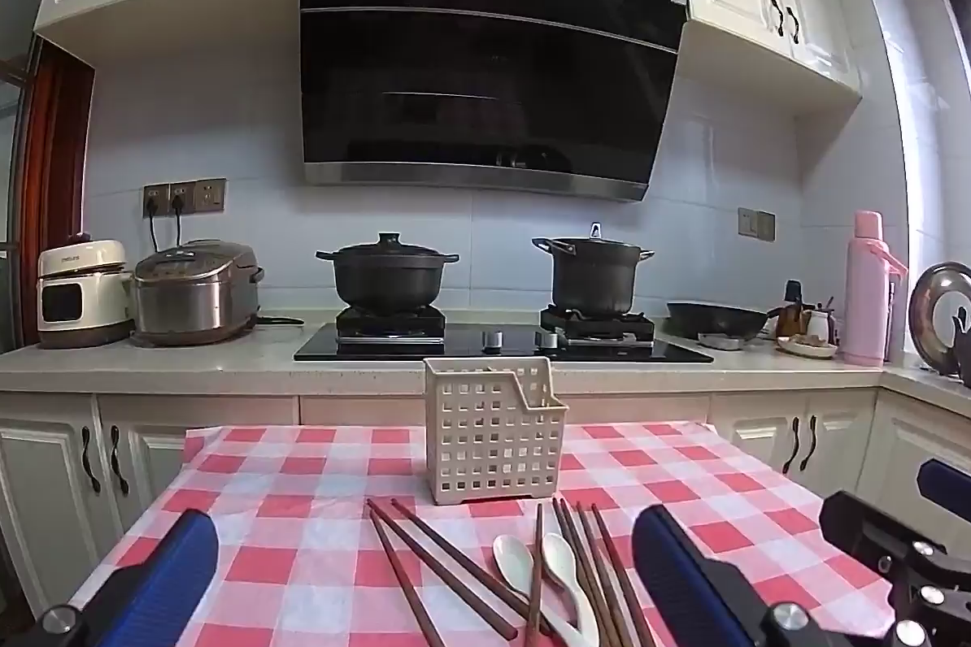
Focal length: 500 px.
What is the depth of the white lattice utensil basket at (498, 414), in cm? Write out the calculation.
Physical size ≈ 14.8 cm
Opposite edges: (426, 431), (562, 427)
Size in the image = √((562 − 426)² + (431 − 427)²) = 136 px
Distance from the camera = focal length × physical size ÷ size in the image = 500 × 14.8 ÷ 136 = 54.4 cm
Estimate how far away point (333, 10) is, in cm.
88.2
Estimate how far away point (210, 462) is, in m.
0.628
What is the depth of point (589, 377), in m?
0.790
